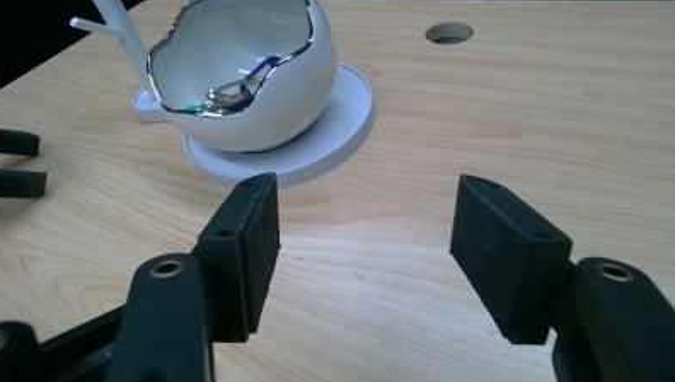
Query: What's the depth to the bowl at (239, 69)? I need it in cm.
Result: I'd estimate 32.5 cm.
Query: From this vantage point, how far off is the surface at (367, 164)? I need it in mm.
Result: About 281 mm from the camera.
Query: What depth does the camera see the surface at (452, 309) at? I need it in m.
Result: Estimated at 0.199 m.
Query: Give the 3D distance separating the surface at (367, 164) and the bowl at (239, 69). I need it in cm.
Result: My estimate is 14.6 cm.
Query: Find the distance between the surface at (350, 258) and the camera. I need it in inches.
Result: 9.1 in.
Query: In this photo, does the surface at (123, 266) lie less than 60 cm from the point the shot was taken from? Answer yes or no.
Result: Yes
